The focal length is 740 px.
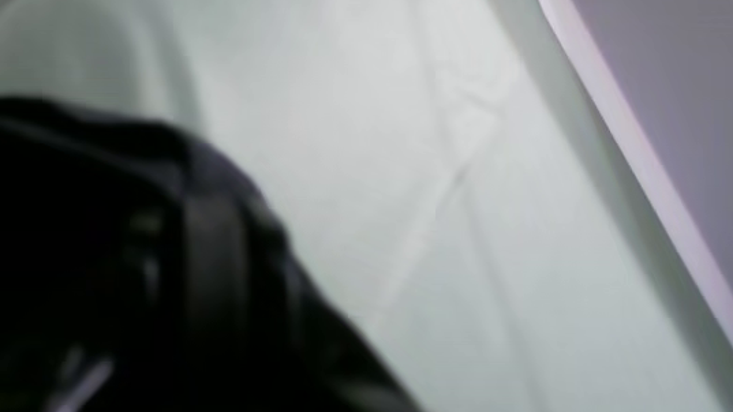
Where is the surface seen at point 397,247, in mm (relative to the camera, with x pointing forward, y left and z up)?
(441, -16, -25)

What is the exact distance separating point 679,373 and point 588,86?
24.7cm

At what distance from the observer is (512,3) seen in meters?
0.637

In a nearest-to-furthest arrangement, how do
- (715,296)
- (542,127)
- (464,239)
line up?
(464,239) < (542,127) < (715,296)

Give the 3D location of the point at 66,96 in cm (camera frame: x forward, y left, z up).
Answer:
(30.5, 12.7, 4.8)

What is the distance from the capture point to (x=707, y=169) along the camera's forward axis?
2.435 ft

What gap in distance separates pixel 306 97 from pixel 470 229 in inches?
5.74

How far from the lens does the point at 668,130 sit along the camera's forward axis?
28.95 inches

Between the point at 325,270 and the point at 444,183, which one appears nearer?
the point at 325,270

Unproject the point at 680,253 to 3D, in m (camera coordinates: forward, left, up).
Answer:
(0.738, -0.268, -0.046)

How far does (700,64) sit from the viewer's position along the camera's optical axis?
0.697 m

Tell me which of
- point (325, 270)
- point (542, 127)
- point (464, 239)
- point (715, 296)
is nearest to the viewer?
point (325, 270)

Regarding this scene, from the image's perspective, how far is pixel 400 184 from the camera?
461mm

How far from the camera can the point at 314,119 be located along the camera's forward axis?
0.421 meters

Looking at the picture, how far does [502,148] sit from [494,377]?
16.7cm

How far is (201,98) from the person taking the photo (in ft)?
1.191

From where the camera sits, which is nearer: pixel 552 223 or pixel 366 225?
pixel 366 225

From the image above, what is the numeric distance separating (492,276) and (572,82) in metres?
0.239

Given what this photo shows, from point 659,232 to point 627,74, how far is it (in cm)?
13.9

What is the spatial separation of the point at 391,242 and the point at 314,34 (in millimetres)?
127

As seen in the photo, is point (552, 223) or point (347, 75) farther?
point (552, 223)

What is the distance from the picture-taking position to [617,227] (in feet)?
2.161

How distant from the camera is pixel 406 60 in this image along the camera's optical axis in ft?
1.655
